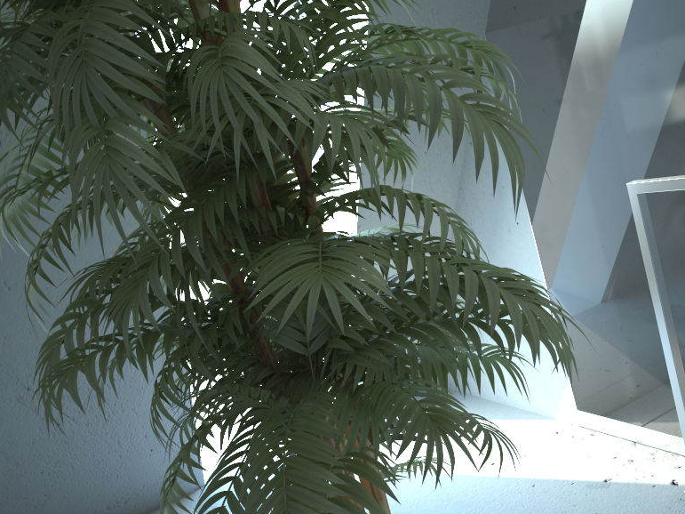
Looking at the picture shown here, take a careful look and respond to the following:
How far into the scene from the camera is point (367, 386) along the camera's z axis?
1.16 m

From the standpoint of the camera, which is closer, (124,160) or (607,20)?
(124,160)

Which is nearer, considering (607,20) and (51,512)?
(607,20)

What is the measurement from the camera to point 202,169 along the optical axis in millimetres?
1197

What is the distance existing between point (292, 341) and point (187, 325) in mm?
189

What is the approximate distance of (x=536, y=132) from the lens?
243 centimetres

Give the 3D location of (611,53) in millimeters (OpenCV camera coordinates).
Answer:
(713, -538, 2078)

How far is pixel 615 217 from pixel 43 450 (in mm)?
1942

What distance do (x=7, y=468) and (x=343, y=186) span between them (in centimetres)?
143

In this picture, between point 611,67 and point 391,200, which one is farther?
point 611,67

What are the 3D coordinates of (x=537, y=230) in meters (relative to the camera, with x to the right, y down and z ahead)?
(0.64, -0.09, 2.58)

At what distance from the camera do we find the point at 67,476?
107 inches

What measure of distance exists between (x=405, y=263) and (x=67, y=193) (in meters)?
1.31

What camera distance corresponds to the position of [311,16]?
1.29m

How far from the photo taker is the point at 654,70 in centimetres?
197

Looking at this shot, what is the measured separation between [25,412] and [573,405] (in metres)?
1.80

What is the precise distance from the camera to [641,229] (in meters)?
2.00

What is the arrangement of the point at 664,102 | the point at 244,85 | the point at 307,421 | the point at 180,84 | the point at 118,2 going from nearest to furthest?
the point at 244,85, the point at 118,2, the point at 307,421, the point at 180,84, the point at 664,102

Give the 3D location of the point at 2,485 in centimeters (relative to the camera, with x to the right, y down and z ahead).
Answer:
(-111, 74, 259)

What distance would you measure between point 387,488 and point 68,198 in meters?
1.40

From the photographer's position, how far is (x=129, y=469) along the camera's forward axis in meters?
2.87

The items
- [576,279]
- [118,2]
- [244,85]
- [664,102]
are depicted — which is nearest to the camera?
[244,85]

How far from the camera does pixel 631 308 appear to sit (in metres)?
2.30
